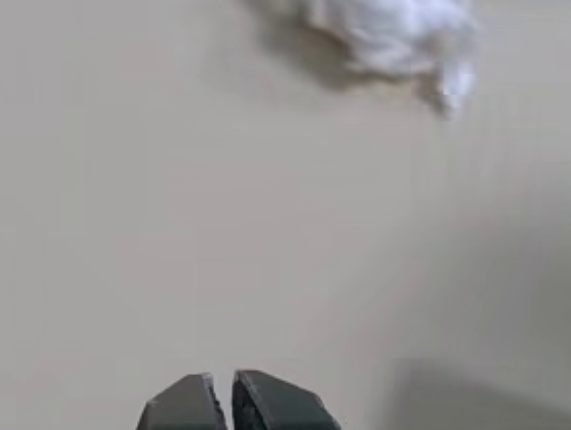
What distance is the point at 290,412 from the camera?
80mm

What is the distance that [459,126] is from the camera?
0.28 meters

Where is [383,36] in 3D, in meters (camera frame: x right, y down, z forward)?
(0.029, -0.055, 0.273)

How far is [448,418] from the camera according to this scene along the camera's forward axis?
0.20 meters

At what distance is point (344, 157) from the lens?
0.26 meters

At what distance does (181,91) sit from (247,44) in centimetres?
3.6

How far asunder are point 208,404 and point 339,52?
22.9cm

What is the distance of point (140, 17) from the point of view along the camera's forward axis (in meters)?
0.30

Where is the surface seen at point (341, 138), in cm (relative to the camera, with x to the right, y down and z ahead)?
(1.7, -2.3, 26.7)

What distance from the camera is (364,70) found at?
29.3cm

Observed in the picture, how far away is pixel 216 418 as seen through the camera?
8.0 centimetres

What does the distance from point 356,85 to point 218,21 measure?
0.185 feet

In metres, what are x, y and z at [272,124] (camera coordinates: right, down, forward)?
(-0.005, -0.028, 0.268)

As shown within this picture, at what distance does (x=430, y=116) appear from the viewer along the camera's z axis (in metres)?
0.28

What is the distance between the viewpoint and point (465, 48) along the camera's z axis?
28.7 centimetres
